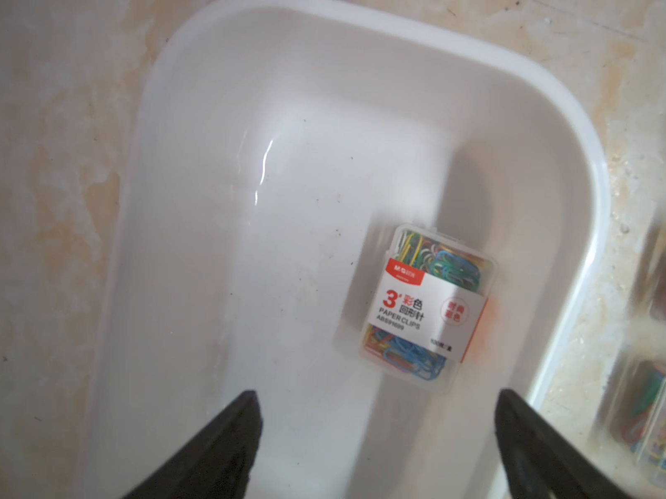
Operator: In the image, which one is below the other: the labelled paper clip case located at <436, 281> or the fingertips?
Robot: the fingertips
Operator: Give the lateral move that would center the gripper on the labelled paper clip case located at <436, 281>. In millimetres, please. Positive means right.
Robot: +28
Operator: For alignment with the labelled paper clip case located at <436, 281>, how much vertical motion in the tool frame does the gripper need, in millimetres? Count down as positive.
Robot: -16
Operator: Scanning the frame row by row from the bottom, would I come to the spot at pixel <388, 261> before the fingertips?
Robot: no
